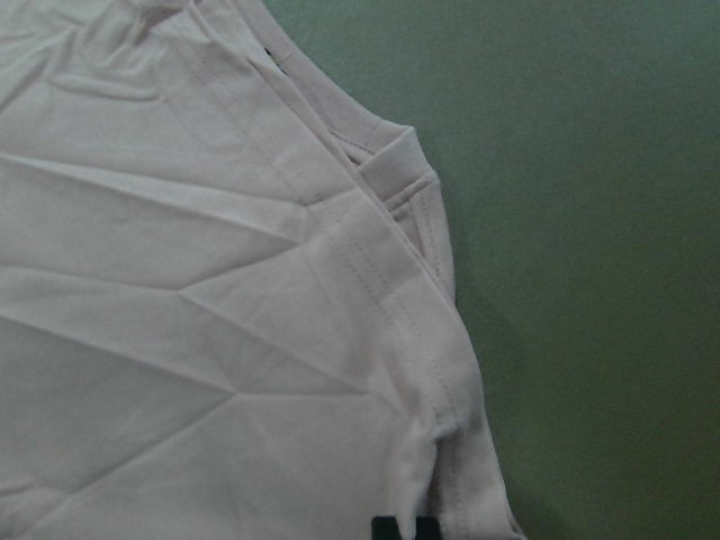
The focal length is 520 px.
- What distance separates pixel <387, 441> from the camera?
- 16.1 centimeters
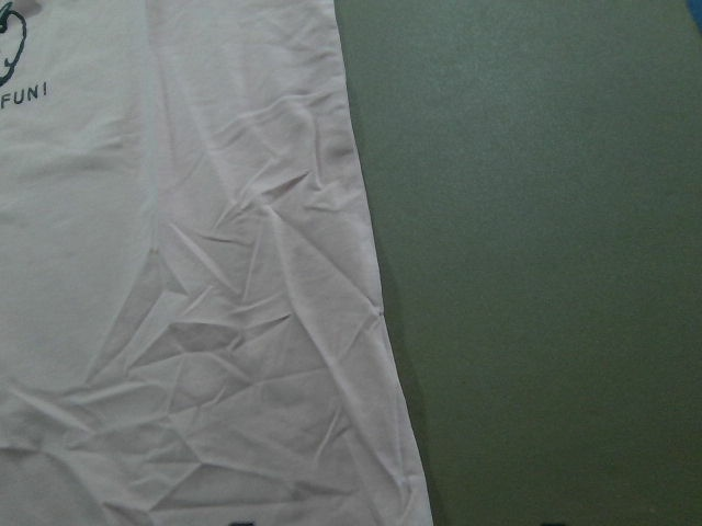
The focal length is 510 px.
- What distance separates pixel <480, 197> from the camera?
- 23.5 centimeters
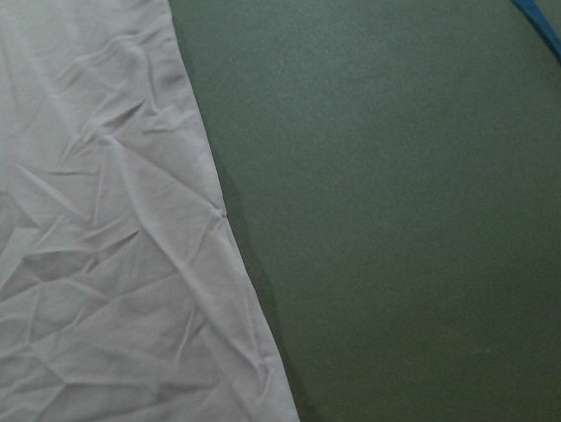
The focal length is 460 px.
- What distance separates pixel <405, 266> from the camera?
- 20.1 centimeters
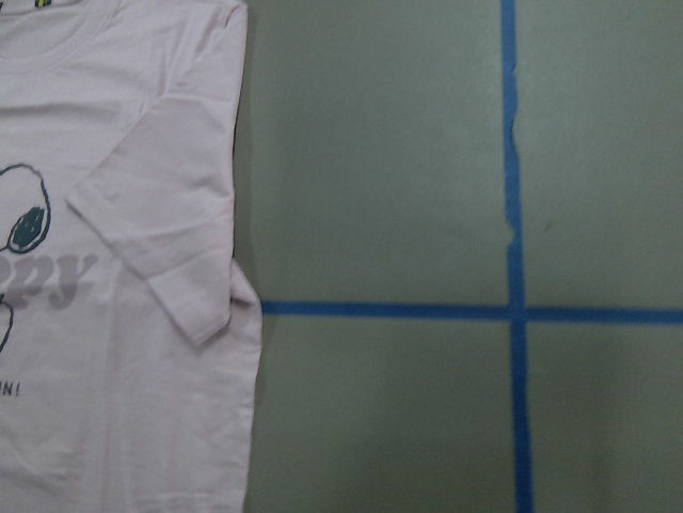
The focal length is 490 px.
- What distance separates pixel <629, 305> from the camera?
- 29.9 centimeters
